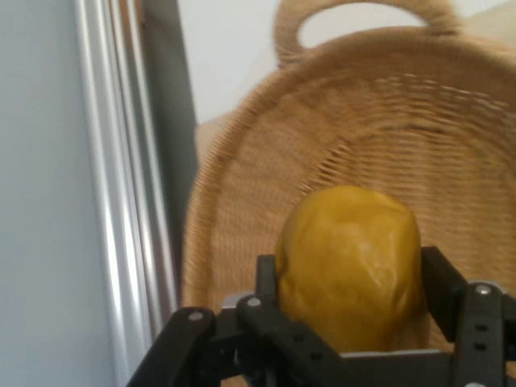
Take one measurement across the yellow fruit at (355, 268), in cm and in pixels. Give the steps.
Actual span ≈ 4.7 cm
Edges: (277, 274), (420, 264)
Apparent span = sqrt((420 - 277)^2 + (274 - 264)^2) = 143 px
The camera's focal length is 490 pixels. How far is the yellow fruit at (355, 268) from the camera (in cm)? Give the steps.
Depth = focal length * actual span / apparent span = 490 * 4.7 / 143 = 16.1 cm
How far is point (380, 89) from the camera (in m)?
0.327
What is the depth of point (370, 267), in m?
0.150
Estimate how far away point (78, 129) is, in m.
0.652
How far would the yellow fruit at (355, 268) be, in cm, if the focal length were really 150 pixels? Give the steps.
Depth = focal length * actual span / apparent span = 150 * 4.7 / 143 = 4.9 cm
